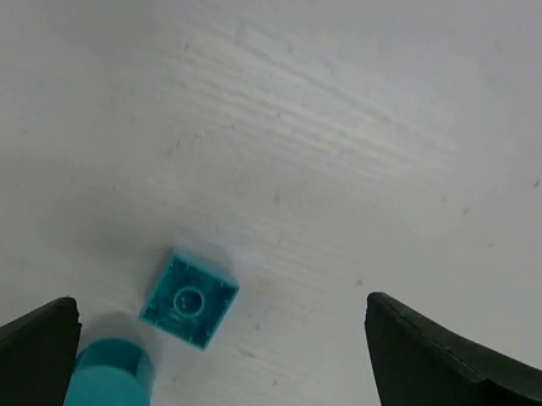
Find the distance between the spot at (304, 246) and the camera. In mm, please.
232 millimetres
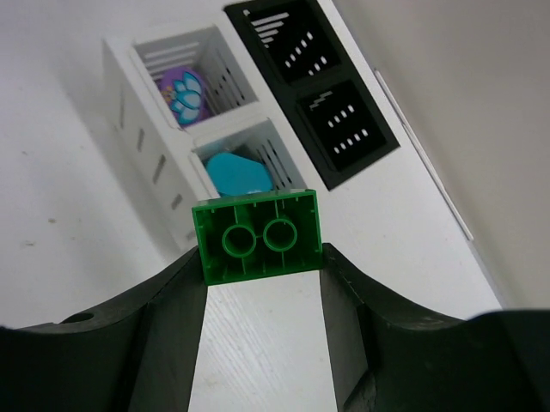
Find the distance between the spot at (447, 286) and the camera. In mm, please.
514 millimetres
